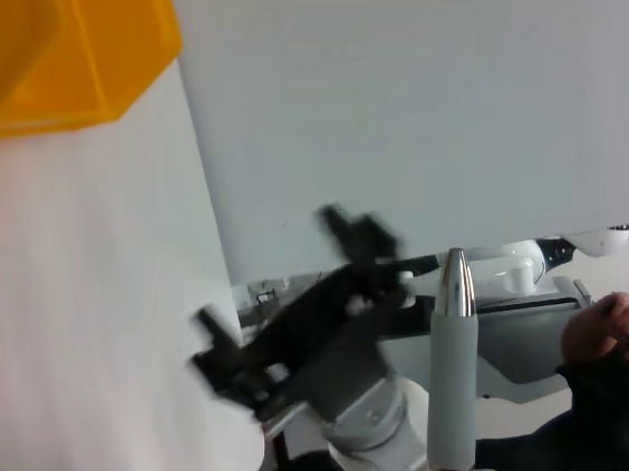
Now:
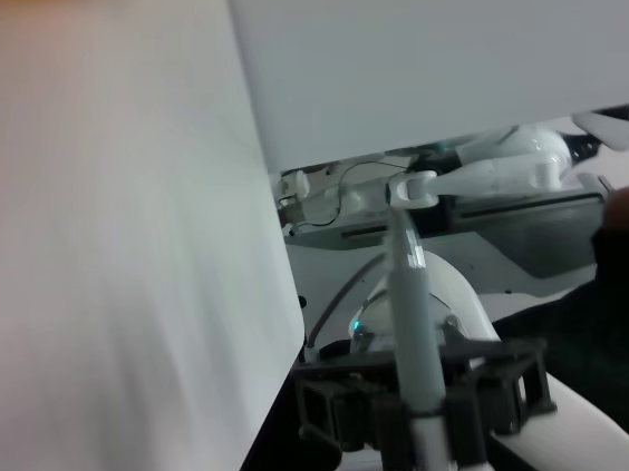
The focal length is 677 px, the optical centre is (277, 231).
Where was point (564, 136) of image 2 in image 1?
[539, 241]
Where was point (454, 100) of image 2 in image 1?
[412, 223]
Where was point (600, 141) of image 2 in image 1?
[574, 247]
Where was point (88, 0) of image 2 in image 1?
[46, 135]
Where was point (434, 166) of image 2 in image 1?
[411, 266]
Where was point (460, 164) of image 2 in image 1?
[437, 265]
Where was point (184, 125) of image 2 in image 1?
[141, 247]
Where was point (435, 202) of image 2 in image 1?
[412, 302]
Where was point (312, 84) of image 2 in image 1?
[276, 202]
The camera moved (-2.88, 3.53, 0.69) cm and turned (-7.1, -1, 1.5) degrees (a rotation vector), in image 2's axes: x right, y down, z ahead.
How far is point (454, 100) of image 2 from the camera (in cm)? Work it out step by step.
Same point in image 1: (412, 223)
Lens distortion: small
Corrected for the turn = (412, 223) rotated by (7.1, 1, -1.5) degrees = (424, 135)
Shift in y = 135 - 100 = 35 px
Pixels from centre = 135 - 231 = -96 px
Depth = (focal length × move down - pixels from centre × move ahead) / shift = (677 × 3.53 - (-96) × 0.69) / 35 = (2389.81 - (-66.24)) / 35 = 2456.05 / 35 = 70.2 cm
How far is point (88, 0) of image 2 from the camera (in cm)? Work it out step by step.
Same point in image 1: (46, 135)
Lens distortion: small
Corrected for the turn = (46, 135) rotated by (7.1, 1, -1.5) degrees = (50, 54)
Shift in y = 54 - 0 = 54 px
Pixels from centre = 54 - 231 = -177 px
Depth = (focal length × move down - pixels from centre × move ahead) / shift = (677 × 3.53 - (-177) × 0.69) / 54 = (2389.81 - (-122.13)) / 54 = 2511.94 / 54 = 46.5 cm
